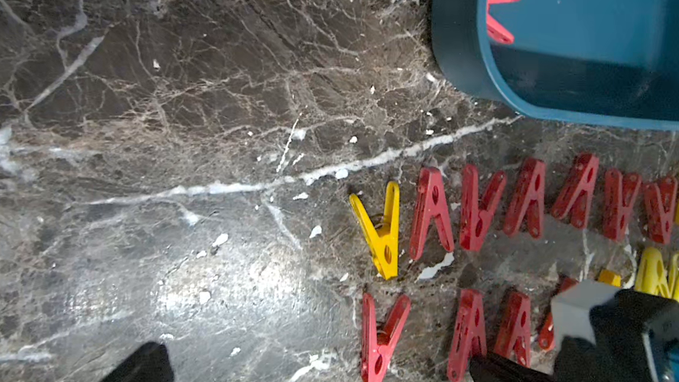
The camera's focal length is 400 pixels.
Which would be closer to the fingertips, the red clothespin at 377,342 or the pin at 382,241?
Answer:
Relative to the fingertips, the closer of the red clothespin at 377,342 and the pin at 382,241 is the pin.
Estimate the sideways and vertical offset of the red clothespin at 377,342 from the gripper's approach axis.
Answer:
Aligning the claw with the red clothespin at 377,342 in the tool frame takes 1.3 cm right and 13.9 cm down.
